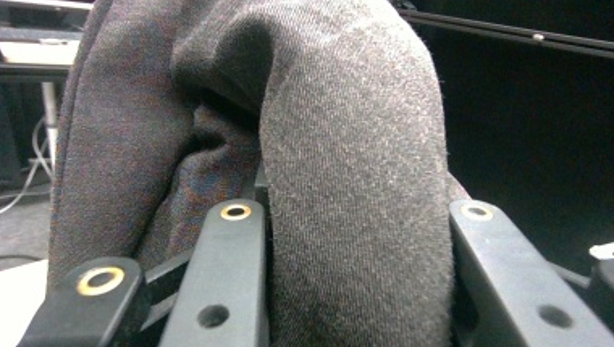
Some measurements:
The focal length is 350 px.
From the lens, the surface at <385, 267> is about seven centimetres away.
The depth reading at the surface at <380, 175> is seven centimetres.
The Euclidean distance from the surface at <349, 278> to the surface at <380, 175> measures two centimetres.
